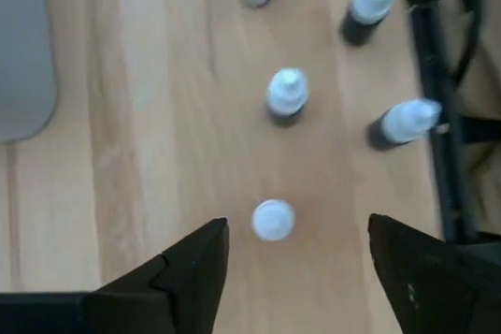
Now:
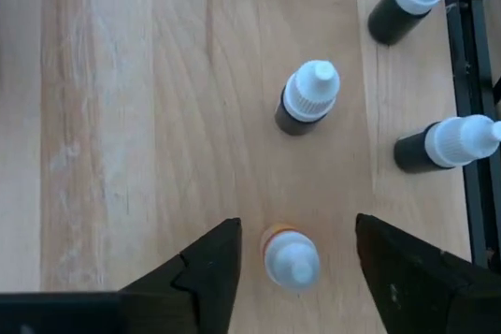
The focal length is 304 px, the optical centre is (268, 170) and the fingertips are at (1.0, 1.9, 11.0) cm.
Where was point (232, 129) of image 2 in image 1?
[234, 125]
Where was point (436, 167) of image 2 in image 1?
[394, 143]
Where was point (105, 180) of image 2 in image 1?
[140, 171]
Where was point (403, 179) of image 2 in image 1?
[375, 156]
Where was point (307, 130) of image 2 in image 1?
[293, 122]
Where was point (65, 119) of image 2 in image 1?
[108, 127]
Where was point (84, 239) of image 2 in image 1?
[127, 217]
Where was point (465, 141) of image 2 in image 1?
[406, 121]
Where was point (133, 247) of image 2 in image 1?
[163, 221]
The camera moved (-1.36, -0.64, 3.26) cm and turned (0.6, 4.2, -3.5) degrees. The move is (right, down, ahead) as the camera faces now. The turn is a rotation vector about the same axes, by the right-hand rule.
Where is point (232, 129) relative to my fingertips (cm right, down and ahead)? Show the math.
Match in image 1: (234, 125)
Lens distortion: small
Without the rotation = (234, 125) rotated by (-0.6, -4.2, 3.5) degrees = (214, 125)
Parallax in x = 214 - 232 = -18 px
Pixels from centre = 214 - 268 = -54 px
Depth = (focal length · move right - pixels from centre · move ahead) / parallax = (304 · (-1.36) - (-54) · 3.26) / (-18) = (-413.44 - (-176.04)) / (-18) = -237.4 / (-18) = 13.2 cm
Right of the camera = (x - centre x) · depth / focal length = (232 - 268) · 13.2 / 304 = -1.6 cm
Down from the camera = (y - centre y) · depth / focal length = (129 - 170) · 13.2 / 304 = -1.8 cm
Offset = (right, down, depth) - fingertips = (-1.6, -1.8, 13.2) - (1.0, 1.9, 11.0) = (-2.6, -3.7, 2.2) cm
If I closed now, would that point be between the fingertips? no
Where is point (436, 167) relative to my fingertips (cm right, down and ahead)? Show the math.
Match in image 1: (394, 143)
Lens distortion: small
Without the rotation = (394, 143) rotated by (-0.6, -4.2, 3.5) degrees = (370, 154)
Parallax in x = 370 - 436 = -66 px
Pixels from centre = 370 - 268 = 102 px
Depth = (focal length · move right - pixels from centre · move ahead) / parallax = (304 · (-1.36) - 102 · 3.26) / (-66) = (-413.44 - 332.52) / (-66) = -745.96 / (-66) = 11.3 cm
Right of the camera = (x - centre x) · depth / focal length = (436 - 268) · 11.3 / 304 = 6.2 cm
Down from the camera = (y - centre y) · depth / focal length = (167 - 170) · 11.3 / 304 = -0.1 cm
Offset = (right, down, depth) - fingertips = (6.2, -0.1, 11.3) - (1.0, 1.9, 11.0) = (5.2, -2.0, 0.3) cm
If I closed now, would that point be between the fingertips? no
